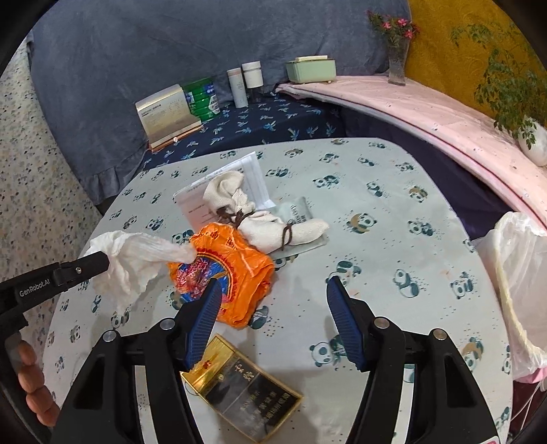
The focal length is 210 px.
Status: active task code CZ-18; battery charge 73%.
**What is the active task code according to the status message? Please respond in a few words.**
The code is CZ-18

**Quick one: depth of the tissue seen at x=137, y=256 in cm?**
16.5 centimeters

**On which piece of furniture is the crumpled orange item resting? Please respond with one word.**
Table

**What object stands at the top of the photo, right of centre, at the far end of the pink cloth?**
A vase of red flowers

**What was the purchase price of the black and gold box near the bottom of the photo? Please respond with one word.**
Indeterminable

**Which is the closer of the two, the orange plastic bag seen at x=236, y=270 or point x=284, y=179?**
the orange plastic bag seen at x=236, y=270

